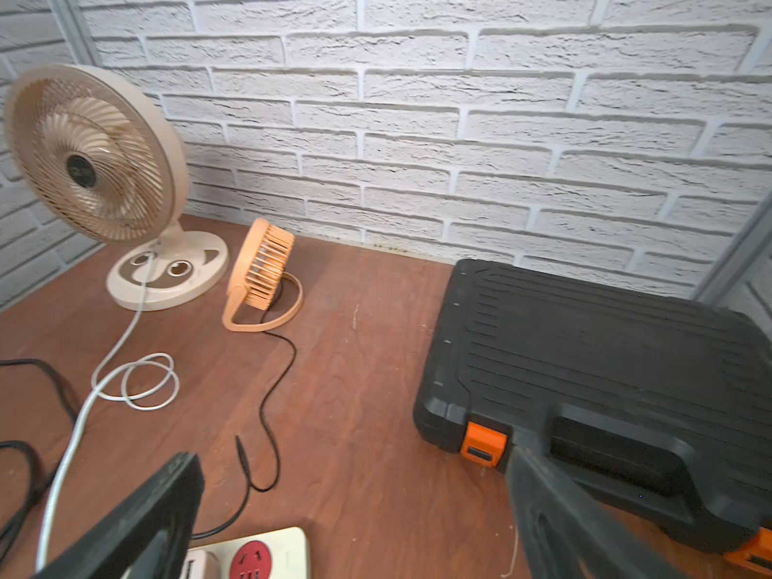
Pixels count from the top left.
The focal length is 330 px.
Q1. How much should the hand move up or down, in its own frame, to line up with the strip at x=280, y=538 (cm)?
A1. down: 23.9

Q2. Determine if the end effector, advanced 14cm along its pointing direction, would still be short of the strip at x=280, y=538.
A2. No.

Q3. By how much, and which way, is the strip at x=280, y=538 off to the side of the gripper (cm)?
A3. left: 7.2

